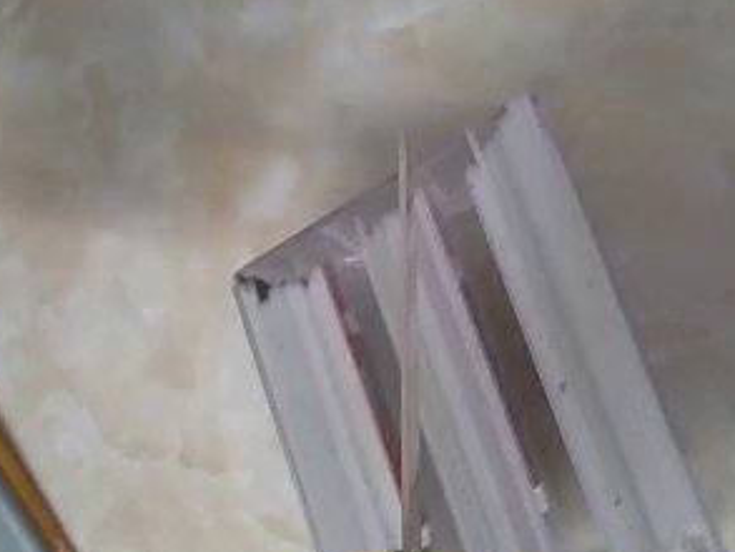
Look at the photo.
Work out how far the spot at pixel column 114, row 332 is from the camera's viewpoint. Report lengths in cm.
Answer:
The depth is 34.3 cm.
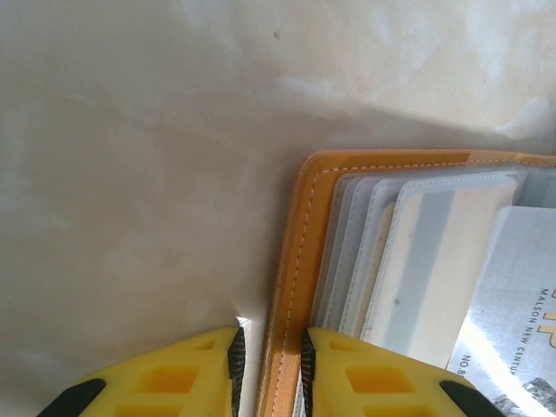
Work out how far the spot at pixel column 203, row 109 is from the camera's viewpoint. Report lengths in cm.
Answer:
The depth is 6.6 cm.
